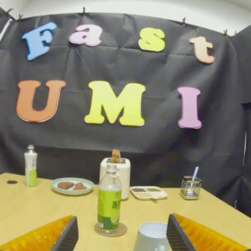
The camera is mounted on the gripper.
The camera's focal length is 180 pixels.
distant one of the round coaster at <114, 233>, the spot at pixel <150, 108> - the spot at pixel <150, 108>
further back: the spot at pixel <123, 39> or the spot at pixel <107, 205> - the spot at pixel <123, 39>
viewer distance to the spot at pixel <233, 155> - 105.1 cm
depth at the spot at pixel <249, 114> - 106.8 cm
